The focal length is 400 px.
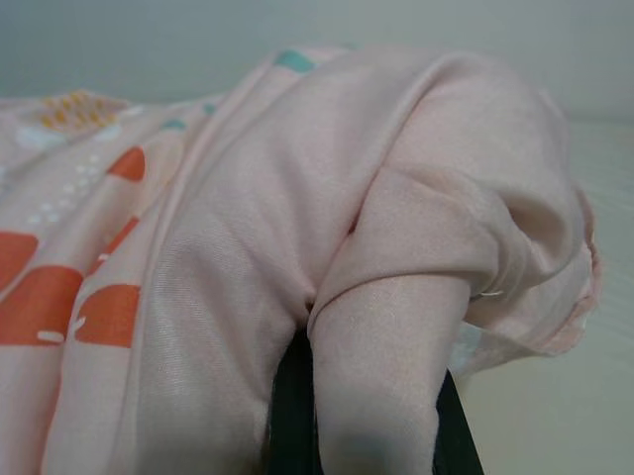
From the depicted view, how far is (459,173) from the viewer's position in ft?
0.25

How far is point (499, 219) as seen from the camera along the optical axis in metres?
0.07

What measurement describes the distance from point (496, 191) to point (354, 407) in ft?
0.16

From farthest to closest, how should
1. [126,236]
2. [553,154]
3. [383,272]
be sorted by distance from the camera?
1. [126,236]
2. [553,154]
3. [383,272]

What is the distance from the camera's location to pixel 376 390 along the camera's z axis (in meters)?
0.06

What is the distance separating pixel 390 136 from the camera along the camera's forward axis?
0.272 ft

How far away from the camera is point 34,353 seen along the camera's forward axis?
0.318 feet

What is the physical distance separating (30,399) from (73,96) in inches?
5.70

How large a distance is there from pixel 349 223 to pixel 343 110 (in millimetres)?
28

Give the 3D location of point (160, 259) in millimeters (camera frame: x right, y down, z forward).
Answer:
(-30, 5, 77)

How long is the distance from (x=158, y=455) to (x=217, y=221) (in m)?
0.04

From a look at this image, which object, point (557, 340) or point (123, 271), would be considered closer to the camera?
point (123, 271)

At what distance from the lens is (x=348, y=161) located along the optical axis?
8.2 cm

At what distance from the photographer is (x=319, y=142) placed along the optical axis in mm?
85

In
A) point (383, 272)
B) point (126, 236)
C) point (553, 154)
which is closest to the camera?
point (383, 272)

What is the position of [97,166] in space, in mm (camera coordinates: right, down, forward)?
(-81, -25, 149)

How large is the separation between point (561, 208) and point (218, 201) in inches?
2.82

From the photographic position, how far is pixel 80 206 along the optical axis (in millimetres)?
123

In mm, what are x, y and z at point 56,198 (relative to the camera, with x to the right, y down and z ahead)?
(-88, -12, 137)

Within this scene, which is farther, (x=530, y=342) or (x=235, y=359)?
(x=530, y=342)

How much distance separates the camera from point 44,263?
11.1cm

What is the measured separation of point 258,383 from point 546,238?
0.227 ft

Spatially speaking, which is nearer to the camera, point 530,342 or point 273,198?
point 273,198
